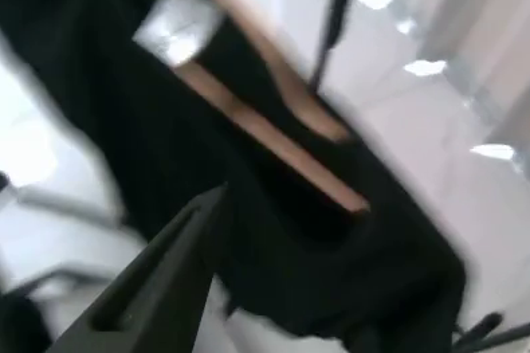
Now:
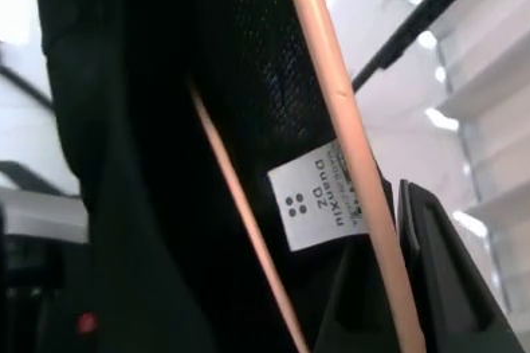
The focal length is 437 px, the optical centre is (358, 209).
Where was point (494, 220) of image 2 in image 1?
[517, 139]
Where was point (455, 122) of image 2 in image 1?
[441, 63]
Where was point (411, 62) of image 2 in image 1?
[366, 28]
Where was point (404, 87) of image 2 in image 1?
[376, 54]
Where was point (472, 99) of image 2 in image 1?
[445, 34]
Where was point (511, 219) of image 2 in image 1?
[528, 131]
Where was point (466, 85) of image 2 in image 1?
[431, 22]
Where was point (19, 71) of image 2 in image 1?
[38, 193]
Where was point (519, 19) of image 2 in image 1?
out of view
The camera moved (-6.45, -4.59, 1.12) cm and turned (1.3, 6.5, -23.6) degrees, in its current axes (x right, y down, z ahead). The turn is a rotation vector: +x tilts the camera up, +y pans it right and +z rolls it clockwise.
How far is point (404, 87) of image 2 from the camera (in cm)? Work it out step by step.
Match in image 1: (376, 54)
Lens distortion: small
Corrected for the turn = (376, 54) rotated by (-1.3, -6.5, 23.6) degrees = (386, 76)
Parallax in x = 386 - 404 = -18 px
Pixels from centre = 386 - 358 = 28 px
Depth = (focal length * move right - pixels from centre * move ahead) / parallax = (437 * (-6.45) - 28 * 1.12) / (-18) = (-2818.65 - 31.36) / (-18) = -2850.01 / (-18) = 158.3 cm
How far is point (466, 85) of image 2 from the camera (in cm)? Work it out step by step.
Match in image 1: (431, 22)
Lens distortion: small
Corrected for the turn = (431, 22) rotated by (-1.3, -6.5, 23.6) degrees = (446, 71)
Parallax in x = 446 - 466 = -20 px
Pixels from centre = 446 - 358 = 88 px
Depth = (focal length * move right - pixels from centre * move ahead) / parallax = (437 * (-6.45) - 88 * 1.12) / (-20) = (-2818.65 - 98.56) / (-20) = -2917.21 / (-20) = 145.9 cm
